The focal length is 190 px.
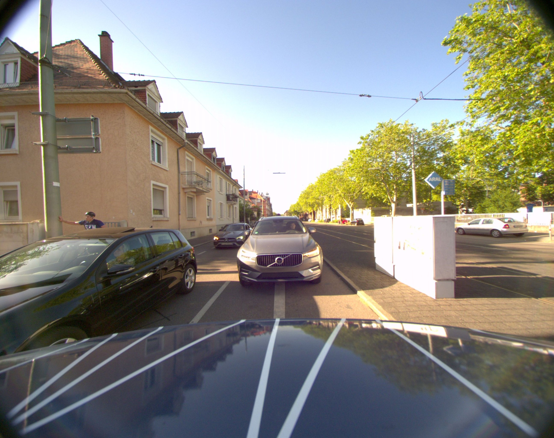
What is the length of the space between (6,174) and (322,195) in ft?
205

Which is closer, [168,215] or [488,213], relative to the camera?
[168,215]

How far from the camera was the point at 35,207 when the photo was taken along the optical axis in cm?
924

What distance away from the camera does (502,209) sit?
68.8 feet

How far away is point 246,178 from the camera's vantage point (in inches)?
1479

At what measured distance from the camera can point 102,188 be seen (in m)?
9.19

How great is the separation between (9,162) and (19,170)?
1.99 feet

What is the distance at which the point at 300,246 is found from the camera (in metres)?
4.47

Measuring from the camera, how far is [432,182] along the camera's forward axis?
77.5 feet

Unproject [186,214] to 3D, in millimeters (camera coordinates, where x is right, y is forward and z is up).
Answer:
(-7135, 15117, 518)

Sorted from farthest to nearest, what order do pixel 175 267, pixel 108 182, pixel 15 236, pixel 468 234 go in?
1. pixel 468 234
2. pixel 108 182
3. pixel 15 236
4. pixel 175 267

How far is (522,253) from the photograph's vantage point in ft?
24.5

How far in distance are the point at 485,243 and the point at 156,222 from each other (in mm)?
18828

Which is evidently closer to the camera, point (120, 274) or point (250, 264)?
point (120, 274)

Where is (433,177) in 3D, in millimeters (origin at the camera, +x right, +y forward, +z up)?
(18902, 23575, 5332)

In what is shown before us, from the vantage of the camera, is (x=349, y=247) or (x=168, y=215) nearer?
(x=349, y=247)

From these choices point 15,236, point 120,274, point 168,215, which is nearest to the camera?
point 120,274

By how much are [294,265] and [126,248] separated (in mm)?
2787

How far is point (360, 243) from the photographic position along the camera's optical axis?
1144 cm

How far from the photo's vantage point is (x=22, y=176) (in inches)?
362

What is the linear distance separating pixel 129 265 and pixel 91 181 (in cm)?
928

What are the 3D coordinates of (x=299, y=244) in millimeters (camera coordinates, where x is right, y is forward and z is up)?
(508, 4597, -553)

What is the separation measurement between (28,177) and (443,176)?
3723cm
